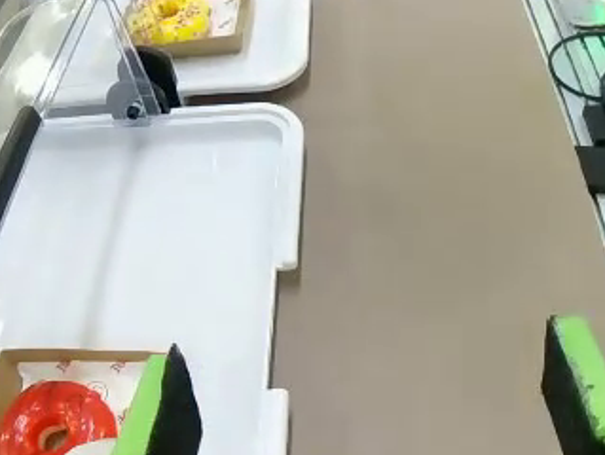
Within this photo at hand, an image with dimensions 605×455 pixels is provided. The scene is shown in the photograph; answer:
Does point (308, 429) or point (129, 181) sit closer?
point (308, 429)

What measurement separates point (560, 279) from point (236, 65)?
374 mm

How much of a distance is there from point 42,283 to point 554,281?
411mm

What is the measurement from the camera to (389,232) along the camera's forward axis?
549 millimetres

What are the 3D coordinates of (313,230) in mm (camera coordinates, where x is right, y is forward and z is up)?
(9, 558, -3)

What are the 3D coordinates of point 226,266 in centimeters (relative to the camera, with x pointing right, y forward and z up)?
(-5.9, 53.8, -3.1)

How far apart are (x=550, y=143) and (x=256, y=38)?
32.0cm

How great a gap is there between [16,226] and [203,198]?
17.7 cm

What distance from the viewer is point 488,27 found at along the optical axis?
693 mm

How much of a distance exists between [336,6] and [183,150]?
0.263m

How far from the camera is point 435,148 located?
0.598m

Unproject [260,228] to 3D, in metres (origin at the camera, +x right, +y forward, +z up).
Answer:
(-0.034, 0.556, -0.001)

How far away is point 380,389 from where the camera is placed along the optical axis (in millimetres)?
468

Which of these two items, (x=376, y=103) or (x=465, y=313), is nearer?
(x=465, y=313)

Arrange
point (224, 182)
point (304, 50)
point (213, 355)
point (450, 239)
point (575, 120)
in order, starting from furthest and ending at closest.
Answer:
point (575, 120) > point (304, 50) > point (224, 182) > point (450, 239) > point (213, 355)

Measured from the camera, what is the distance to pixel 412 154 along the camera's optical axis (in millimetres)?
597

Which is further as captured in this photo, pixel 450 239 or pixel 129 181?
pixel 129 181

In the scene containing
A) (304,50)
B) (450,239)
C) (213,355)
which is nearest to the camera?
(213,355)

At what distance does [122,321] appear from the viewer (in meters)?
0.517

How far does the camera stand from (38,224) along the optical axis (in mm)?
587

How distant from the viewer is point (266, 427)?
0.437 m

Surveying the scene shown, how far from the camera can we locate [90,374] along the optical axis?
18.89 inches

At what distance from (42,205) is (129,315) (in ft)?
0.520
